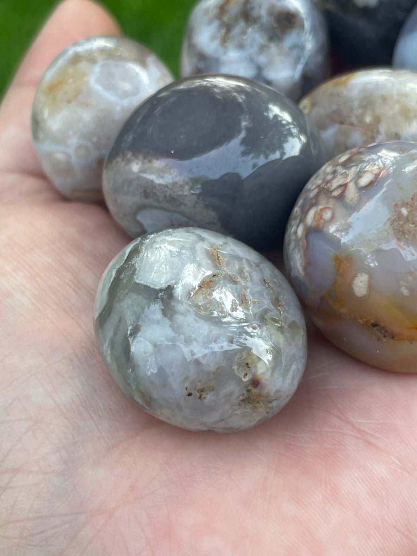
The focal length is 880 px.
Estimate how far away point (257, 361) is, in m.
0.118
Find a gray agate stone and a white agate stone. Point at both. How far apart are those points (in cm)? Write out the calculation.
Gray agate stone: pixel (211, 160), depth ≈ 13.0 cm
White agate stone: pixel (199, 330), depth ≈ 11.7 cm
Offset in the image plane ≈ 2.5 cm
Depth offset = 13.0 − 11.7 = 1.3 cm
Straight-line distance = √(offset in the image plane² + depth offset²) = √(2.5² + 1.3²) = 2.8 cm
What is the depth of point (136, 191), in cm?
13.5
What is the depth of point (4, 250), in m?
0.146
